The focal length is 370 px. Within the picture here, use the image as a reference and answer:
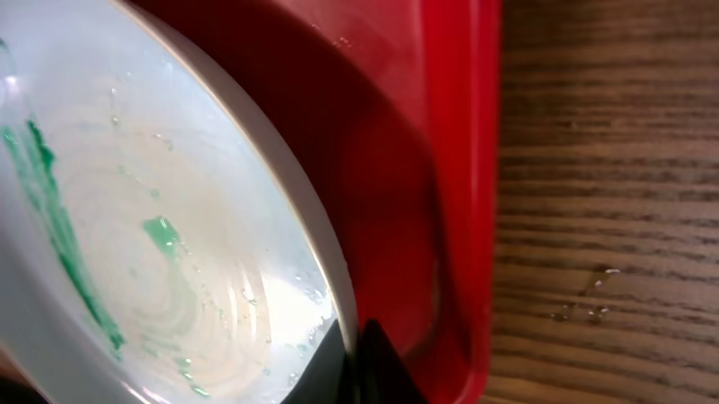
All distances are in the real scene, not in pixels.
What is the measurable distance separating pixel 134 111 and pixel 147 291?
2.56 inches

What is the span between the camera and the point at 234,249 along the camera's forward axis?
0.334 ft

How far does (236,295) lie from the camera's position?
0.358ft

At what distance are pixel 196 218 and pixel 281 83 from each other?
47 millimetres

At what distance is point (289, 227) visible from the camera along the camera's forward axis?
0.301 feet

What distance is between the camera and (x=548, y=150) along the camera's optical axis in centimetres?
7.2

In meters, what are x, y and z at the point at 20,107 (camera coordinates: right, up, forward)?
(-0.104, 0.029, 0.112)

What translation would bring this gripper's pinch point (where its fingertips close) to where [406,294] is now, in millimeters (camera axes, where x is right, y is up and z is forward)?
(13, 10, 0)

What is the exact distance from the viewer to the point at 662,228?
0.072 m

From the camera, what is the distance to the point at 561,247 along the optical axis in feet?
0.266

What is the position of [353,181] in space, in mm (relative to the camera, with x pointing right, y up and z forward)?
(-1, 5, 87)

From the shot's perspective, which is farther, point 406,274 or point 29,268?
point 29,268

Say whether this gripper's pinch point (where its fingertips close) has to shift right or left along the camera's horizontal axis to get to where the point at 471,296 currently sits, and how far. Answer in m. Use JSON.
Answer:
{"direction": "right", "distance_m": 0.028}

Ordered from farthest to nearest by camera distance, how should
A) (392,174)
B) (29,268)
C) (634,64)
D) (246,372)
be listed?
(29,268) > (246,372) > (392,174) > (634,64)

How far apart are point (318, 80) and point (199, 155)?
0.125 feet

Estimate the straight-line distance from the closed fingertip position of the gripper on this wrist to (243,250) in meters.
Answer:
0.038

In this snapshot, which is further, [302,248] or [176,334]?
[176,334]

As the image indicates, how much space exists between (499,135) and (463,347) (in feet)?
0.187

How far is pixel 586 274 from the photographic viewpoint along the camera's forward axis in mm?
82

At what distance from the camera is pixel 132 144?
100 mm

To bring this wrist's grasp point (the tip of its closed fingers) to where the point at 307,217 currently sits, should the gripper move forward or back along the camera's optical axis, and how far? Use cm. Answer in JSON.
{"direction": "back", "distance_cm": 1.8}

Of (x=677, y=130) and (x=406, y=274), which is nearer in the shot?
(x=677, y=130)

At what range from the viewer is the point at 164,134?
94mm

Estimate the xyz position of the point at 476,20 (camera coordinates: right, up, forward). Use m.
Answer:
(0.021, 0.032, 0.064)

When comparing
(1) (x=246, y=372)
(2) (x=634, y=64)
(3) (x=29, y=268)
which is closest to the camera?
(2) (x=634, y=64)

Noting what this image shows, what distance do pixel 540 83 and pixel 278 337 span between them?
0.094 meters

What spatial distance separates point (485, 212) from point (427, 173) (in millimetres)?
15
